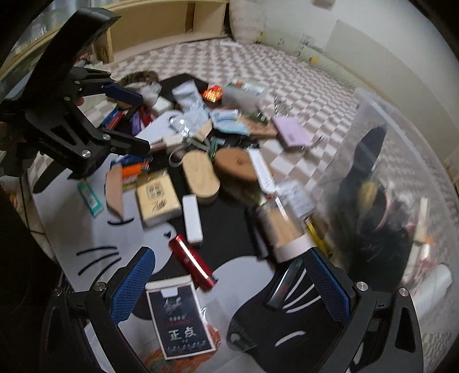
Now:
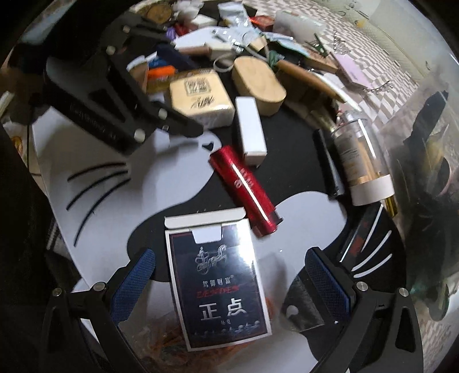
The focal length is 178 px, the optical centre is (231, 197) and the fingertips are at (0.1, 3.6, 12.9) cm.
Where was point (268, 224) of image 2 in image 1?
[208, 283]
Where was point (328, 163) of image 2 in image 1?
[254, 234]
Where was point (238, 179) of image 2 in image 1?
[186, 257]
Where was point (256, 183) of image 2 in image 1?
[198, 258]
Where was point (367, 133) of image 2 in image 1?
[284, 205]
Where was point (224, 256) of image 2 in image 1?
[180, 304]
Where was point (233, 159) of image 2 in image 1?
[182, 244]
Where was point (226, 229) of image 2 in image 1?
[180, 288]
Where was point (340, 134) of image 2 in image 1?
[262, 211]
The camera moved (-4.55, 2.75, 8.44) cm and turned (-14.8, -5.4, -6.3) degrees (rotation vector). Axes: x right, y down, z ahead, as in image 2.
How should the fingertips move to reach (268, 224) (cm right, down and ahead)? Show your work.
Same point in image 1: (208, 283)
Lens distortion: too large to triangulate
Depth by eye ~ 13.1 cm
Right of the camera = (x - centre x) * depth / focal length = (268 - 231) * 13.1 / 178 = 2.7 cm
Down from the camera = (y - centre y) * depth / focal length = (224 - 197) * 13.1 / 178 = 2.0 cm
Offset = (right, down, depth) - fingertips = (2.7, 2.0, 13.1) - (0.1, 3.6, 12.9) = (2.6, -1.6, 0.2) cm
Between the fingers? maybe
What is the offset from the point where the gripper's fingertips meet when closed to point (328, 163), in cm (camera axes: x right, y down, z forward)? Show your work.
Same point in image 1: (254, 234)
Lens distortion: too large to triangulate
Depth by eye ~ 15.8 cm
Right of the camera ~ 9.8 cm
Down from the camera ~ -3.4 cm
Offset = (right, down, depth) - fingertips = (9.8, -3.4, 15.8) - (0.1, 3.6, 12.9) = (9.7, -7.0, 2.9) cm
Between the fingers? no
